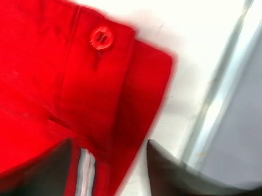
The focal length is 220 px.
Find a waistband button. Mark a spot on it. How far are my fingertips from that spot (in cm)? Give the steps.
Where the fingertips would meet: pixel (108, 144), depth ~ 14.9 cm
Waistband button: pixel (101, 38), depth ~ 15.9 cm
Forward = object depth - fingertip depth = 15.9 - 14.9 = 1.0 cm
Right of the fingertips ~ -0.5 cm
Down from the fingertips ~ -7.6 cm
Straight-line distance = sqrt(forward**2 + right**2 + down**2) = sqrt(1.0**2 + (-0.5)**2 + (-7.6)**2) = 7.7 cm
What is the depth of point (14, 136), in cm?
20.0
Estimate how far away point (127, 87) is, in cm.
17.1
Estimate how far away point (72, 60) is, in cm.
16.8
